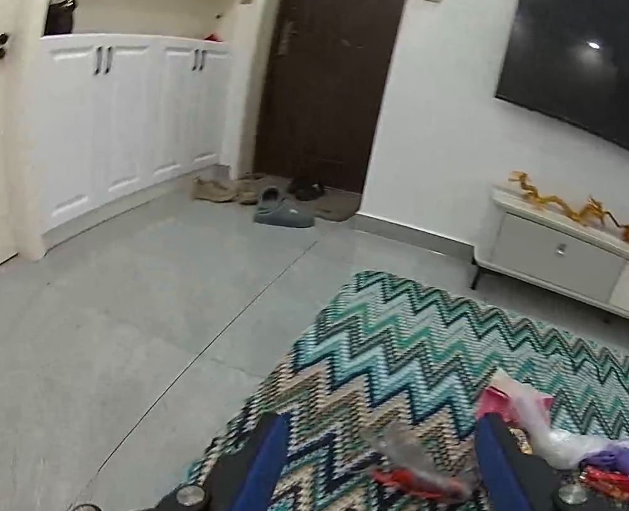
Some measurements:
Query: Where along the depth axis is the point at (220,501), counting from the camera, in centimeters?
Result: 7.2 cm
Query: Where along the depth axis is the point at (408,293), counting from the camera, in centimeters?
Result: 49.1 cm
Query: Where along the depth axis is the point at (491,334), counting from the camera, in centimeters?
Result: 42.4 cm
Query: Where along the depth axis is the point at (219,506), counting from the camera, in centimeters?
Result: 7.1 cm
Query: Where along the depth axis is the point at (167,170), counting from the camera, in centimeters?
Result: 215.2 cm
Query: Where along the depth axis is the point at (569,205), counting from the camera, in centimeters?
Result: 150.5 cm
